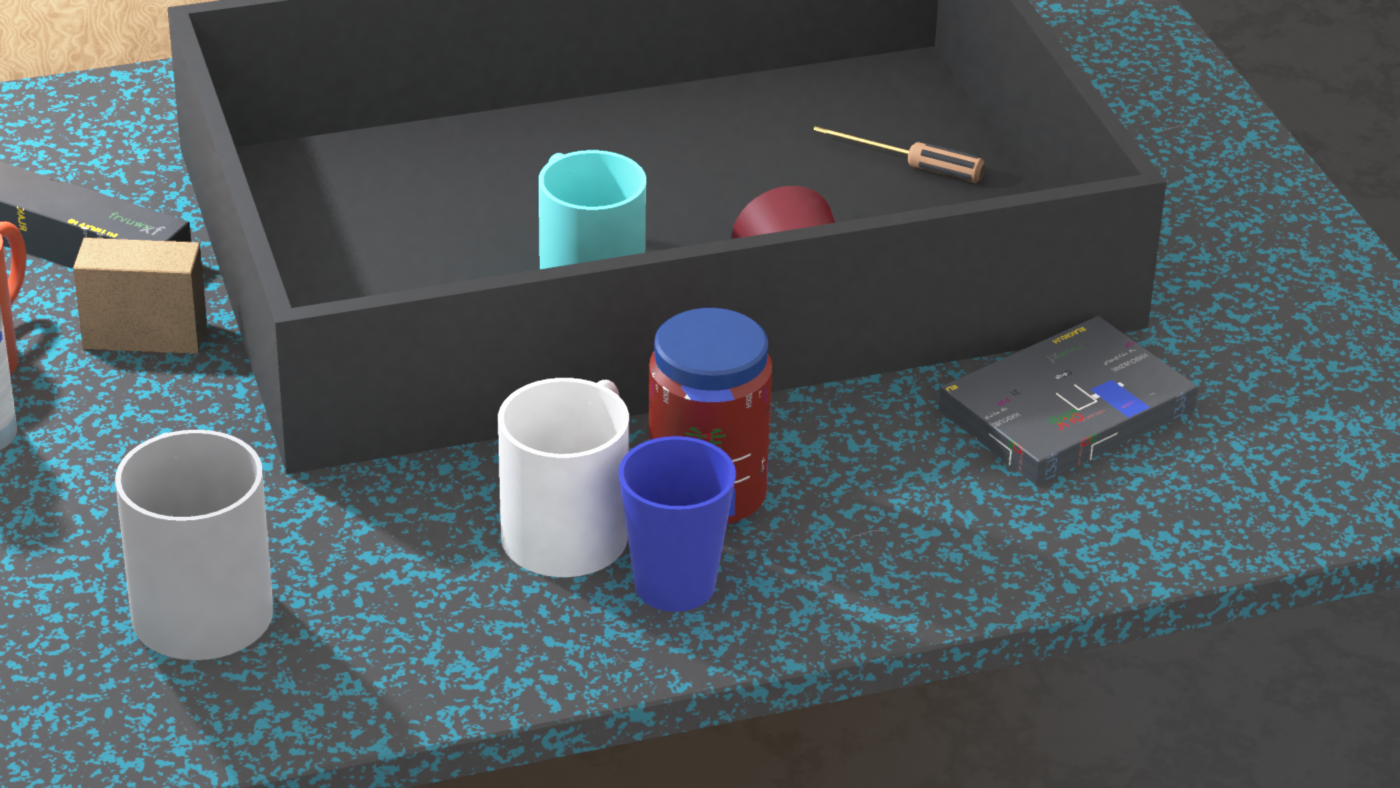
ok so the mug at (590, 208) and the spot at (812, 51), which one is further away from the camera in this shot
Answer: the spot at (812, 51)
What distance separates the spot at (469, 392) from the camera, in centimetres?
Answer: 208 centimetres
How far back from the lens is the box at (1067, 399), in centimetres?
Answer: 212 centimetres
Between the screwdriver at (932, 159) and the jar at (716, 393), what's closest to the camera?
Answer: the jar
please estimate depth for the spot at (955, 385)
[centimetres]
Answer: 213 centimetres
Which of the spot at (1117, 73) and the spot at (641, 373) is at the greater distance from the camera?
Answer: the spot at (1117, 73)
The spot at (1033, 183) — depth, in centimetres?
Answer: 235 centimetres
